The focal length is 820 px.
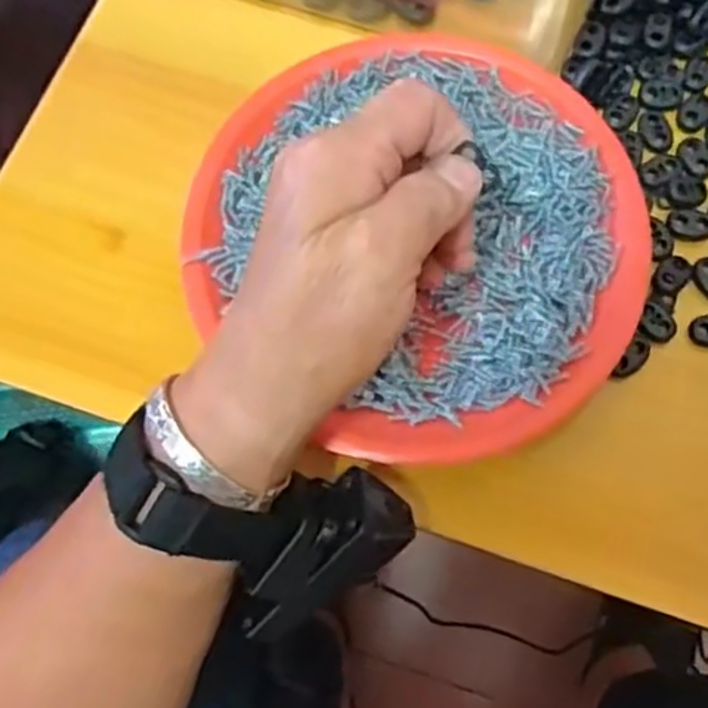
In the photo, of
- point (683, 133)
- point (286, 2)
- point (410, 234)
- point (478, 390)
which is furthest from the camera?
point (286, 2)

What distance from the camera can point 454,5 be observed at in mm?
406

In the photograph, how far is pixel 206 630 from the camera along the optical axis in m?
0.30

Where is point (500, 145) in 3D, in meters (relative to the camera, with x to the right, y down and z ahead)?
(0.067, -0.095, 0.367)

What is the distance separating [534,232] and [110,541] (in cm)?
21.4

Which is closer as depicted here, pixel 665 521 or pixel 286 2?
pixel 665 521

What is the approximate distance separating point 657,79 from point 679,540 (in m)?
0.22

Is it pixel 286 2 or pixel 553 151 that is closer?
pixel 553 151

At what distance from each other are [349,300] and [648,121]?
22.0 centimetres

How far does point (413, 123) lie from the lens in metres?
0.26

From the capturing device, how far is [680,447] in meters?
0.36

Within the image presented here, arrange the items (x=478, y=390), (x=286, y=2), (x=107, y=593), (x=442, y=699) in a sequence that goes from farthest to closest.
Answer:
(x=442, y=699) > (x=286, y=2) > (x=478, y=390) > (x=107, y=593)

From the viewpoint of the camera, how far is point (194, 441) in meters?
0.26

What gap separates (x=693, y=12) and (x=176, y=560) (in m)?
0.33

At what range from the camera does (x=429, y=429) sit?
333 mm

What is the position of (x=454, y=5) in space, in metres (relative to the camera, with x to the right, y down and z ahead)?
(0.051, -0.175, 0.406)

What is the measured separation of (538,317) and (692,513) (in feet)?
0.37

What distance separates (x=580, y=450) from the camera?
36.6cm

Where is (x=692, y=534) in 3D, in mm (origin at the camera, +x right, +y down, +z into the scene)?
(150, 80, 349)

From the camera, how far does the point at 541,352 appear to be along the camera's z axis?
1.113 feet

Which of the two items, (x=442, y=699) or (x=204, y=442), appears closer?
(x=204, y=442)

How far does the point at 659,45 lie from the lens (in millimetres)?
384

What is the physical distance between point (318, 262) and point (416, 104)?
0.06 m
